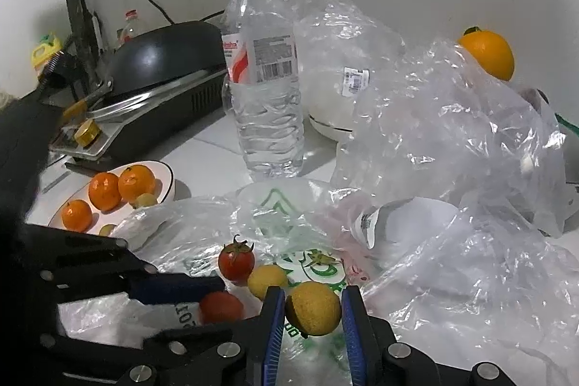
Does nudging the yellow fruit at [312, 308] toward the left edge of the picture mean closing in on the orange at [104, 196] sideways?
yes
To line the yellow fruit at [312, 308] up horizontally with the orange at [104, 196] in the image, which way should it slide, right or left?
left
For which would a laser rangefinder at the camera measure a shorter light flight time: the orange at [104, 196] or the yellow fruit at [312, 308]?
the yellow fruit
